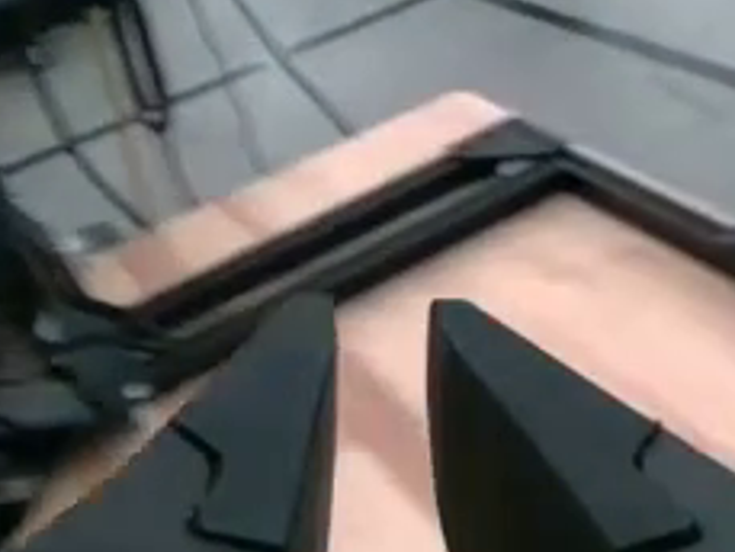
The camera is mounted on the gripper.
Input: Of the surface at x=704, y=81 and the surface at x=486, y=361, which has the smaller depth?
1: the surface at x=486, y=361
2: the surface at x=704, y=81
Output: 1
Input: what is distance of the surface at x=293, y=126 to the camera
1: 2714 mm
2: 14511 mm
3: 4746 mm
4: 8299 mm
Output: 1
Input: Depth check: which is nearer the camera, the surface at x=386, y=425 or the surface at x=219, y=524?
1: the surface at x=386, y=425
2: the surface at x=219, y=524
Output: 2
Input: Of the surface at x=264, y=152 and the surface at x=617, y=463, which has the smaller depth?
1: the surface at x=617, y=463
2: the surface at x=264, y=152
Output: 1
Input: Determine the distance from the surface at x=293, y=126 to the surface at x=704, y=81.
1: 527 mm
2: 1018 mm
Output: 2
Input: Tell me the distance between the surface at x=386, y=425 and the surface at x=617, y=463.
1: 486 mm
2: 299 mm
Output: 1
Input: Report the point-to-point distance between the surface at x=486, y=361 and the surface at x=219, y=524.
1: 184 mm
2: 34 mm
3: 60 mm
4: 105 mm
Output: 2
